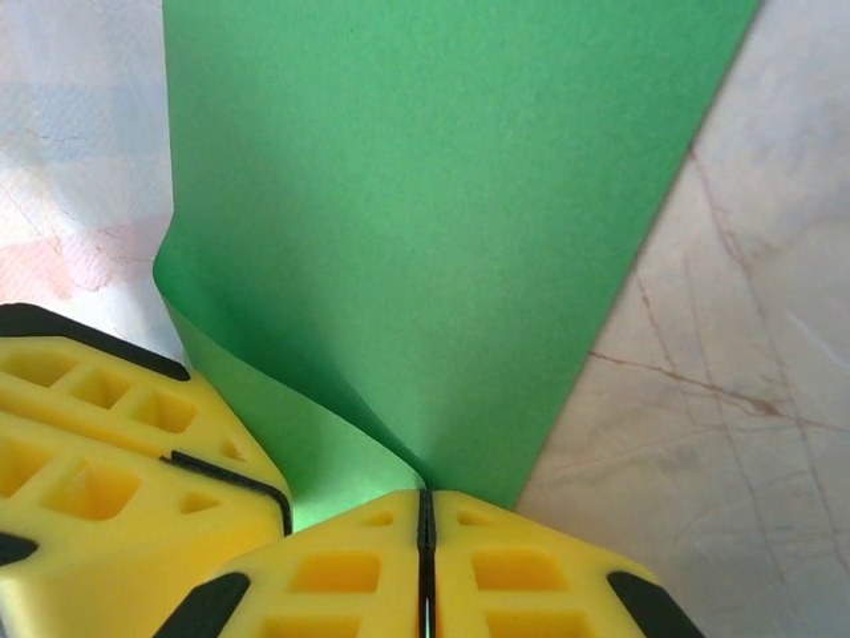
forward distance from the jaw tips along the gripper's axis to the thin bright green creased paper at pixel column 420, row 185 ... 0.8 centimetres
pre-approach fingertip alignment for the thin bright green creased paper ... left: 0.1 centimetres; up: 5.7 centimetres
